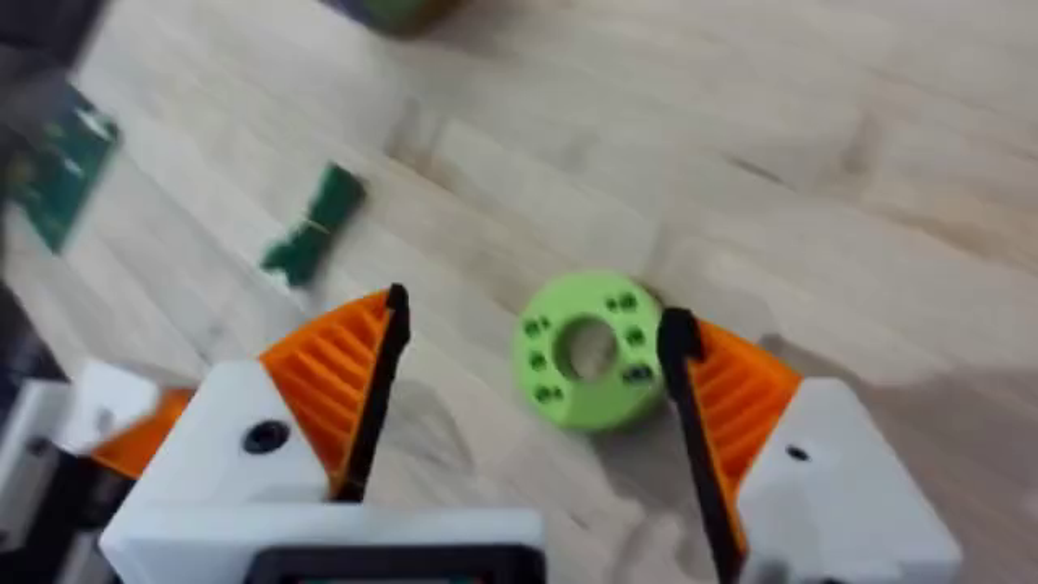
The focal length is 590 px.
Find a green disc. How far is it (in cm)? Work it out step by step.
Location: (589, 404)
Edges: (585, 273), (588, 430)
Span in pixels = sqrt((588 - 585)^2 + (430 - 273)^2) = 157 px
Actual span: about 8.4 cm
Distance from the camera = focal length * actual span / span in pixels = 590 * 8.4 / 157 = 31.6 cm
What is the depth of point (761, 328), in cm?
29.4
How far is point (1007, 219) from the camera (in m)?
0.253
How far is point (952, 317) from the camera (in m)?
0.257
